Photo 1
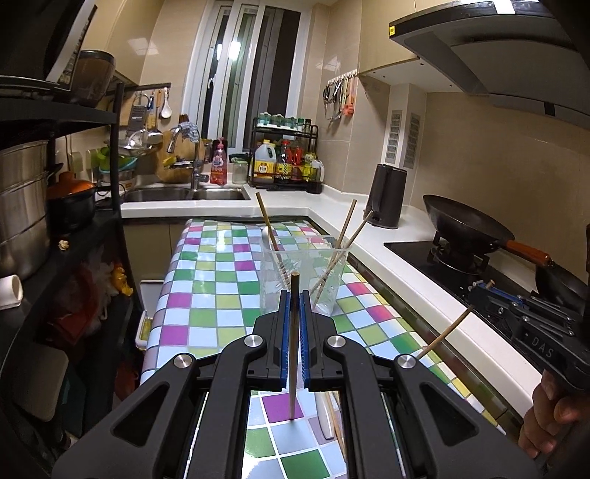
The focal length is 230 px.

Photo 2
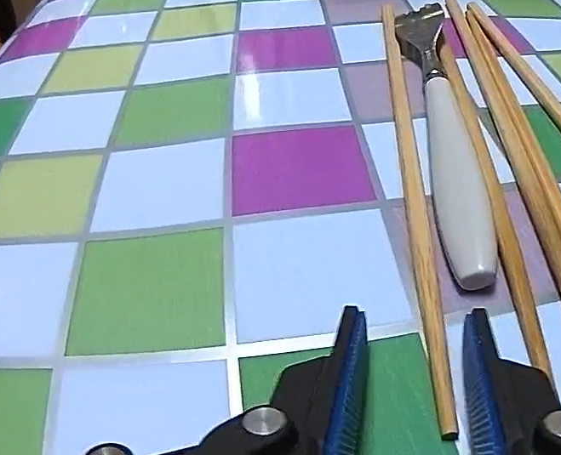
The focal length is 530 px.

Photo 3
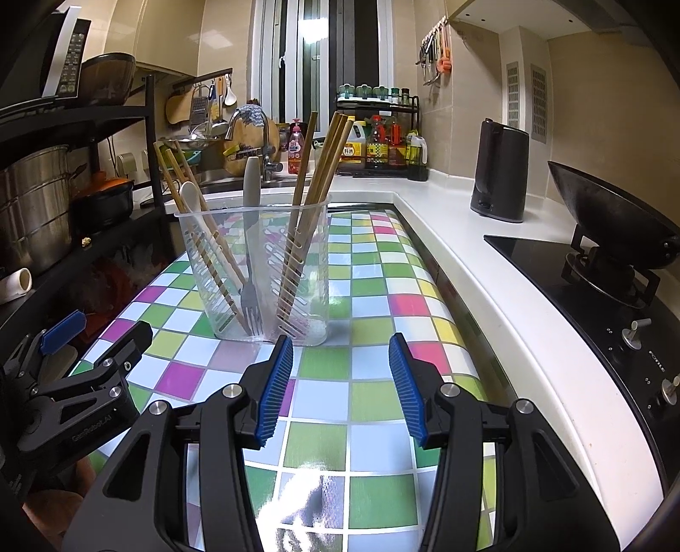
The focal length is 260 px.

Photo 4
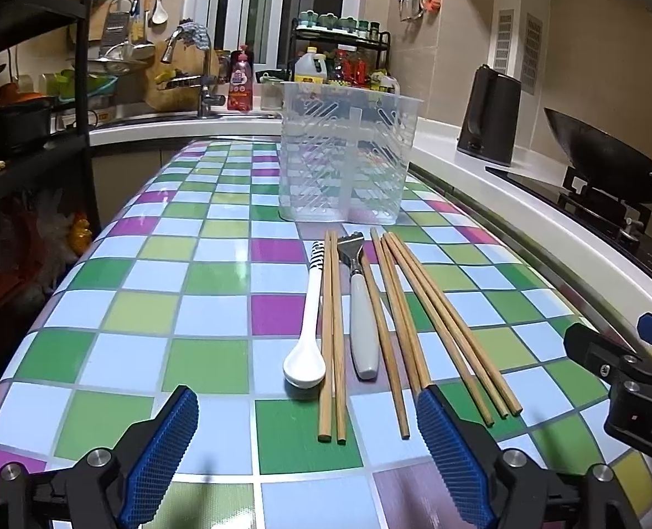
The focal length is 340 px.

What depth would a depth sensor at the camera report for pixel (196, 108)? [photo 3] About 104.6 centimeters
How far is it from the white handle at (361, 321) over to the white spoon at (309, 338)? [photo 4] About 3.7 centimeters
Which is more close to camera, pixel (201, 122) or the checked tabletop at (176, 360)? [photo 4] The checked tabletop at (176, 360)
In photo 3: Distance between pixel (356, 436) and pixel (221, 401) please About 15.1 centimeters
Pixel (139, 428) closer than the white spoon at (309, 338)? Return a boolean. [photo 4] True
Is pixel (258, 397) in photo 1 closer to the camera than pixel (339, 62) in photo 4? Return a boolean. True
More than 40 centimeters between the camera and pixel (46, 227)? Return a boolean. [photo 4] True
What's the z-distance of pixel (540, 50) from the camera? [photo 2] About 23.2 centimeters
